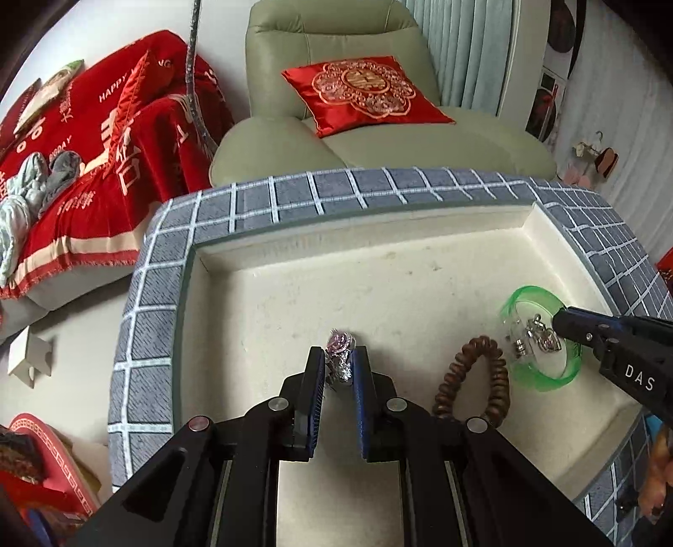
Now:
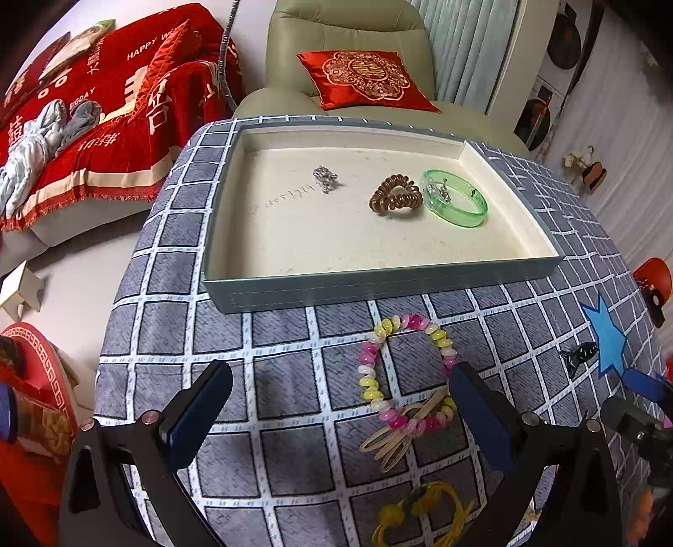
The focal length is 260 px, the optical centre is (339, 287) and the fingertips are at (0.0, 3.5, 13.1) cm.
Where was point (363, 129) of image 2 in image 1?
[395, 216]
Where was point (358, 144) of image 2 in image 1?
[388, 238]
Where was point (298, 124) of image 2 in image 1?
[288, 226]
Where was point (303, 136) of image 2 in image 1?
[298, 241]
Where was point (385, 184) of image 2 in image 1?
[459, 361]
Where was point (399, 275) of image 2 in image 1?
out of view
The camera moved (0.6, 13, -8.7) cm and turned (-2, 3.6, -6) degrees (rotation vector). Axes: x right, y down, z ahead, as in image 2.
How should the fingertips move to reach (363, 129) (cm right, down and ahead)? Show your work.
Match in image 1: (395, 216)
Lens distortion: too large to triangulate
Depth ≈ 25.8 cm
Right of the camera ≈ 2.8 cm
Down from the camera ≈ -18.1 cm
From the fingertips = (right, down, depth) - fingertips = (2.8, -18.1, 25.8) - (0.0, 3.5, 13.1) = (2.8, -21.6, 12.7) cm
Is that point where the fingertips would close? no
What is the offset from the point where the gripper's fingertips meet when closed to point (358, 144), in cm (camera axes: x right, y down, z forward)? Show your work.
Match in image 1: (388, 238)
Lens distortion: too large to triangulate
Depth ≈ 27.2 cm
Right of the camera ≈ 2.2 cm
Down from the camera ≈ -16.9 cm
From the fingertips = (right, down, depth) - fingertips = (2.2, -16.9, 27.2) - (0.0, 3.5, 13.1) = (2.2, -20.4, 14.1) cm
Is that point where the fingertips would close? no
